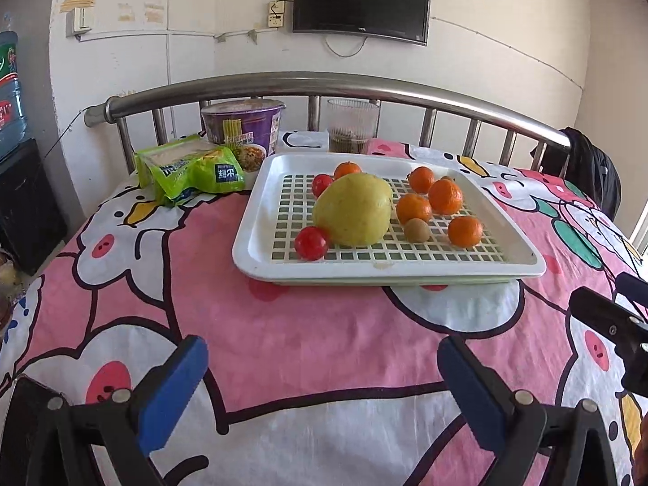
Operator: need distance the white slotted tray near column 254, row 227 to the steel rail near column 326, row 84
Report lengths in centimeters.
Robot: I get 46.8cm.
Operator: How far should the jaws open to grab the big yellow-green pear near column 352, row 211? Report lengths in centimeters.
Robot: I'd put it at 6.8cm.
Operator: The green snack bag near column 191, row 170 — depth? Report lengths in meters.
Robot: That's 0.306m.
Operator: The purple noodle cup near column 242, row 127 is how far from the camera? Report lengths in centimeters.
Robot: About 34.6cm from the camera.
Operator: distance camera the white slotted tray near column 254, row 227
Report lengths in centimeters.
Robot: About 24.2cm.
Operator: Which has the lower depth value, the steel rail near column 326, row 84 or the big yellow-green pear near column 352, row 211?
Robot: Pretty sure it's the big yellow-green pear.
